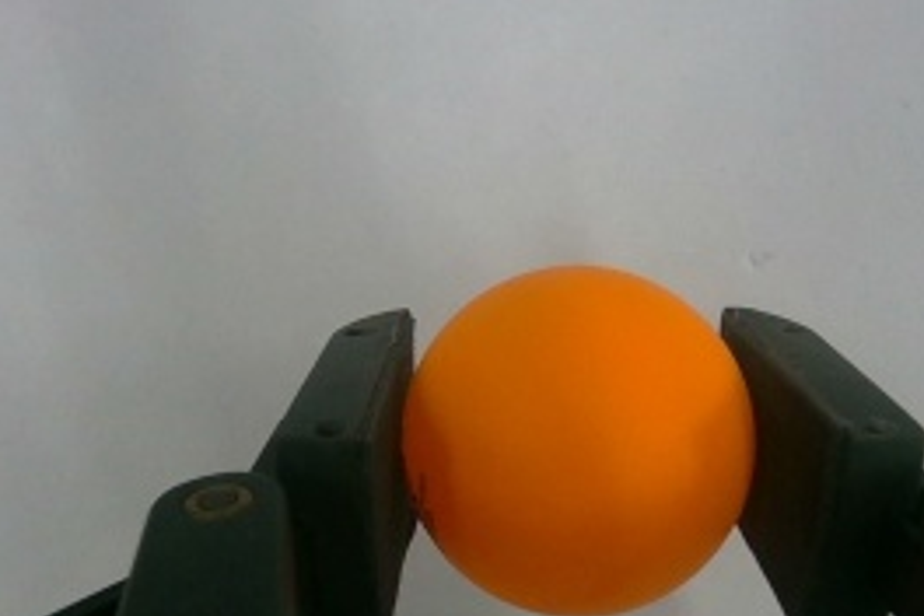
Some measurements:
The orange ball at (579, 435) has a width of 4 cm.
